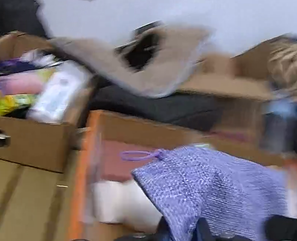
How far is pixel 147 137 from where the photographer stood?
14.91 inches

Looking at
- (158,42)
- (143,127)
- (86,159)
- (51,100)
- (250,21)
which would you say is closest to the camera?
(86,159)

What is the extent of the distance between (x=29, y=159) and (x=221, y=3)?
0.766m

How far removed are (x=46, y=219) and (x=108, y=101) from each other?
0.221 meters

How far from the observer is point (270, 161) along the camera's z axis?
1.349 feet

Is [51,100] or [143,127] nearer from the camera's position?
[51,100]

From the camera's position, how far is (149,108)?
42.2 cm

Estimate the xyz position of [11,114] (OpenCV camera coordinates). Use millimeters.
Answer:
(-169, -12, 310)

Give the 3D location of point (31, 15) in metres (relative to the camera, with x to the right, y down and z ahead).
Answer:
(-0.301, -0.270, 0.621)

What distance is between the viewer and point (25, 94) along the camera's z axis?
33.7cm

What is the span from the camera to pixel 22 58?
532 mm

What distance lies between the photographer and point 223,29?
0.867 meters

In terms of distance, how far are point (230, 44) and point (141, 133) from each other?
25.70 inches

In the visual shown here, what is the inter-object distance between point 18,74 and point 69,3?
0.524m

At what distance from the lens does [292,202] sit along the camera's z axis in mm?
346

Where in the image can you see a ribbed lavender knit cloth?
(213, 189)

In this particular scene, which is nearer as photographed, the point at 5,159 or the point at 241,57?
the point at 5,159

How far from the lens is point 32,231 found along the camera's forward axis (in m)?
0.246
